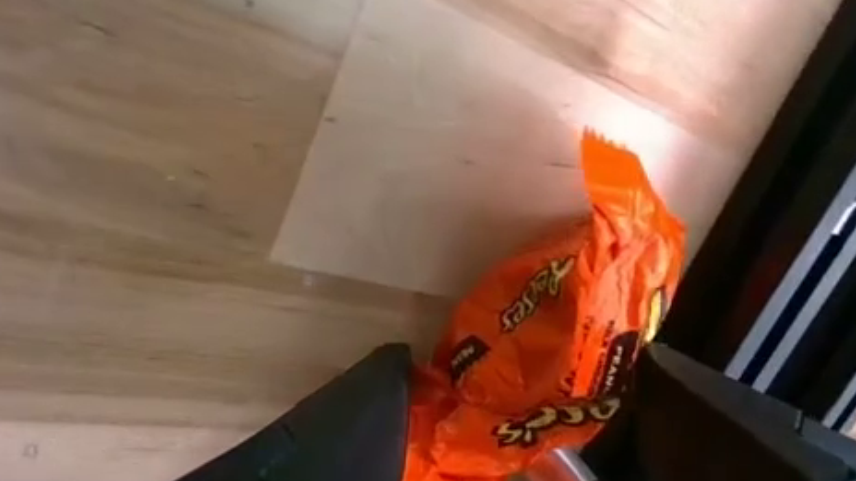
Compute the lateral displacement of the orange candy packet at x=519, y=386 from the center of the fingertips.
0.003 meters left
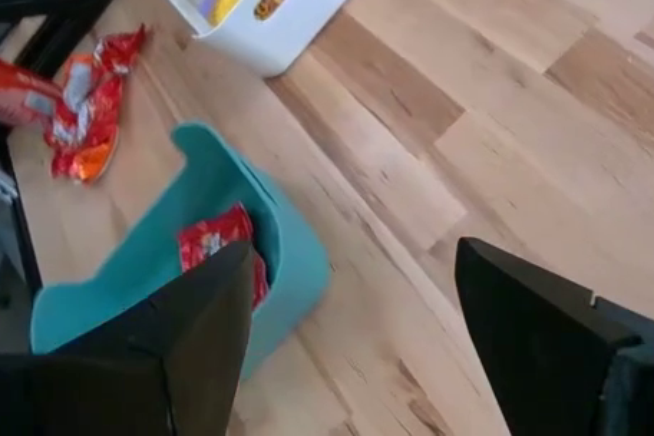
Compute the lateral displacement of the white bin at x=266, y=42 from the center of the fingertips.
0.050 meters left
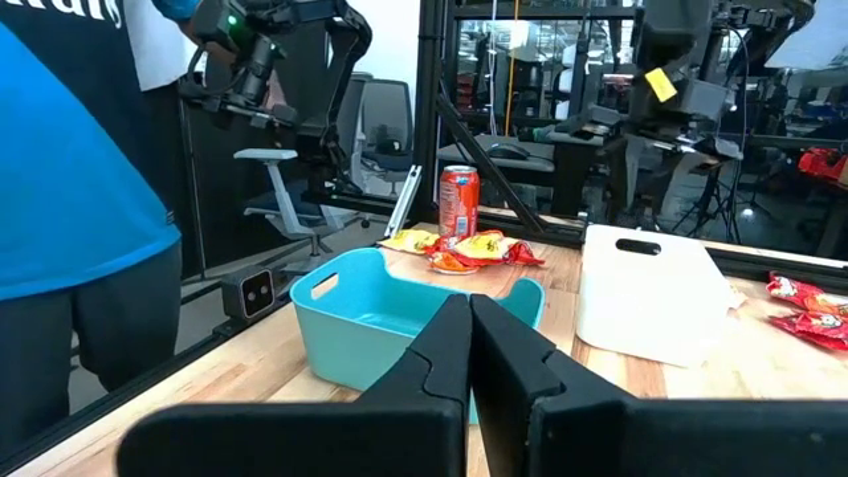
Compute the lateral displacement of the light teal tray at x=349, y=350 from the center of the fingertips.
0.077 meters left
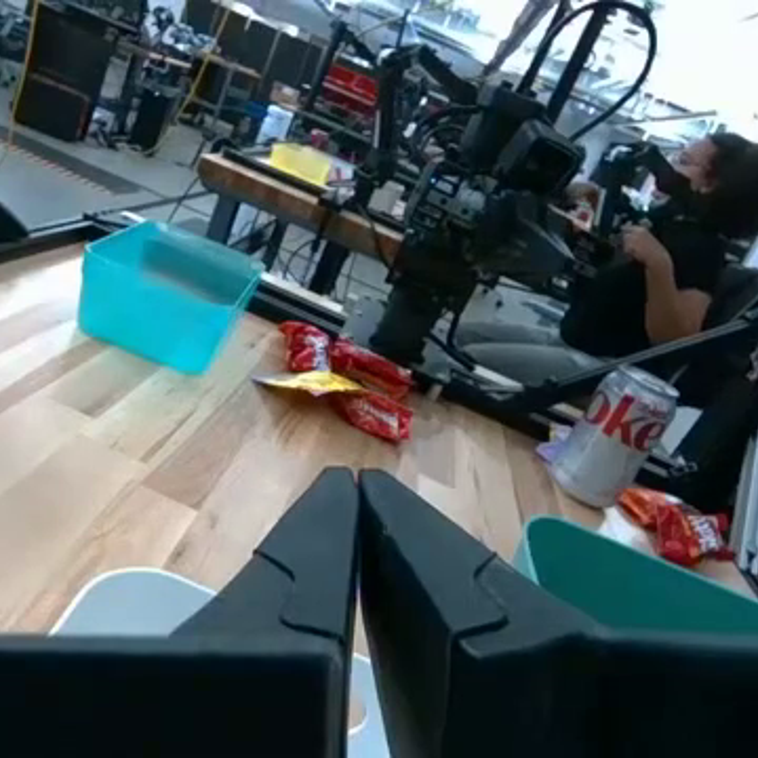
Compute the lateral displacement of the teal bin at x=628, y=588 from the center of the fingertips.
0.174 meters right
